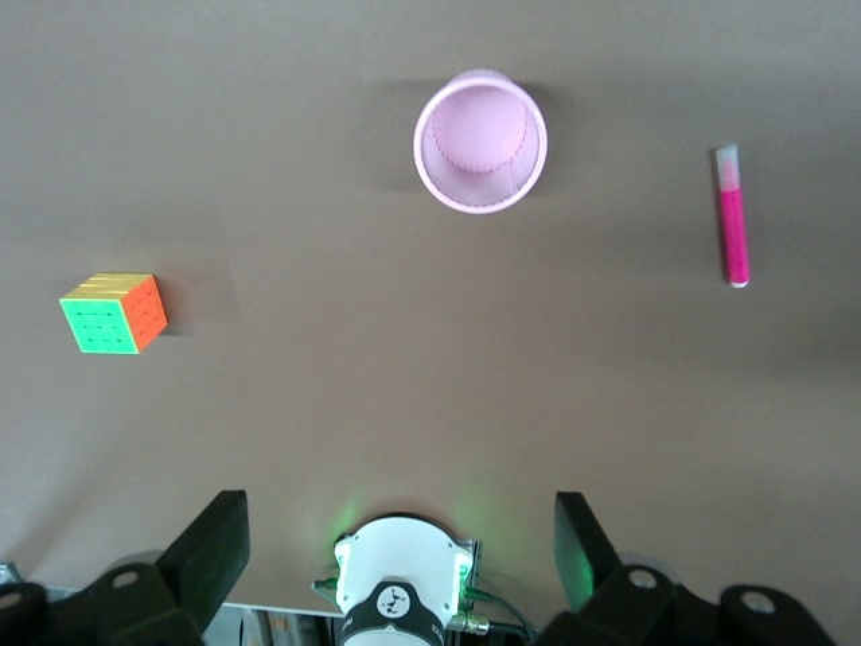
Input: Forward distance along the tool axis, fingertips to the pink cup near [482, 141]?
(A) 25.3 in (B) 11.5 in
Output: (B) 11.5 in
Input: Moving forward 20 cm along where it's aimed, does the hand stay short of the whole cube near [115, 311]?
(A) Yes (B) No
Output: (A) Yes
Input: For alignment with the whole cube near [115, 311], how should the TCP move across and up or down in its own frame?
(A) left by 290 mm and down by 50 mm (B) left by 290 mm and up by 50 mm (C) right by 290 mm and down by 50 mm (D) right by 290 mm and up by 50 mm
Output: (B) left by 290 mm and up by 50 mm
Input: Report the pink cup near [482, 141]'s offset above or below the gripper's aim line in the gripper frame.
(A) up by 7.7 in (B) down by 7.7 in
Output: (A) up by 7.7 in
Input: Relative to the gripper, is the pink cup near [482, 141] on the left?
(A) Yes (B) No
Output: (B) No
